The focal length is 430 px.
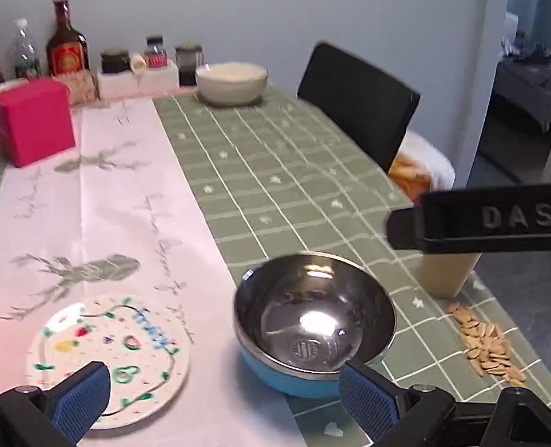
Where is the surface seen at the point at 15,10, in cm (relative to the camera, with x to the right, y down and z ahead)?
(-58.6, -52.6, 77.9)

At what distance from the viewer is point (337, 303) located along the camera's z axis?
0.359 meters

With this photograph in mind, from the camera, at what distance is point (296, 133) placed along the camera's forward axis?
2.516ft

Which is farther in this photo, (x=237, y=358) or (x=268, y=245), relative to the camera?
(x=268, y=245)

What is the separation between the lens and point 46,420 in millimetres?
73

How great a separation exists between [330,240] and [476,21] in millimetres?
1201

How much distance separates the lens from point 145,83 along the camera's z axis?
0.917 m

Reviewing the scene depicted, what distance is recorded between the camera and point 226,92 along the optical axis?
82.7 cm

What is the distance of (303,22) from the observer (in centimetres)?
106.8

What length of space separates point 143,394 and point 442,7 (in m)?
1.361

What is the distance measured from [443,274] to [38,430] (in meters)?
0.425

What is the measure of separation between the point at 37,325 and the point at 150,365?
0.132 meters

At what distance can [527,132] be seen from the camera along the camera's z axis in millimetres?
3124

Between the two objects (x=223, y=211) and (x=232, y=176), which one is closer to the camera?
(x=223, y=211)

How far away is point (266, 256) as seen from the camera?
1.574ft

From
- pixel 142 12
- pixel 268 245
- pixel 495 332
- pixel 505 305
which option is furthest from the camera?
pixel 505 305

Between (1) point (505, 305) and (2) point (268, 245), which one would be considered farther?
(1) point (505, 305)

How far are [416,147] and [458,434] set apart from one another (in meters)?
1.094

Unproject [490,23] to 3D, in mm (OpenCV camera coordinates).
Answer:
(760, -705, 1232)

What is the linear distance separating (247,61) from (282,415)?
3.148ft

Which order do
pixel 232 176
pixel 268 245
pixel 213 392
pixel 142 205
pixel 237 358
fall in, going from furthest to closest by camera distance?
1. pixel 232 176
2. pixel 142 205
3. pixel 268 245
4. pixel 237 358
5. pixel 213 392

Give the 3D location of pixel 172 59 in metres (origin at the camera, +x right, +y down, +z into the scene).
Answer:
(-0.243, -0.413, 0.985)

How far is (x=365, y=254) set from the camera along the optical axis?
1.615 ft
